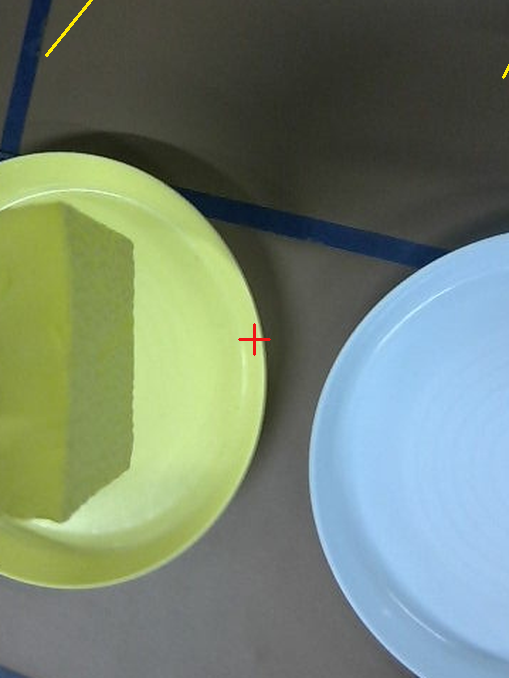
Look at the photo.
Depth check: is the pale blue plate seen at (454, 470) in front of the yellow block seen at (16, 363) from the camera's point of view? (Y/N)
N
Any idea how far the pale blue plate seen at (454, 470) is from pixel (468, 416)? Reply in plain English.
approx 24 millimeters
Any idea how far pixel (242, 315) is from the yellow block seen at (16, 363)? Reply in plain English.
They're about 169 millimeters apart.
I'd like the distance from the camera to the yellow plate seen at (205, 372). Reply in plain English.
The camera is 297 millimeters from the yellow plate seen at (205, 372).
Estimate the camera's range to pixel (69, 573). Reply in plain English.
About 310 millimeters.
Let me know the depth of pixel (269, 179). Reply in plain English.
I'd estimate 287 millimeters.
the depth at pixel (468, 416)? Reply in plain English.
About 279 millimeters from the camera.
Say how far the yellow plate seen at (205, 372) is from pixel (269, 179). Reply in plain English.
91 millimeters
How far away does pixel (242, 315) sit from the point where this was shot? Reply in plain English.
Estimated at 288 millimeters.
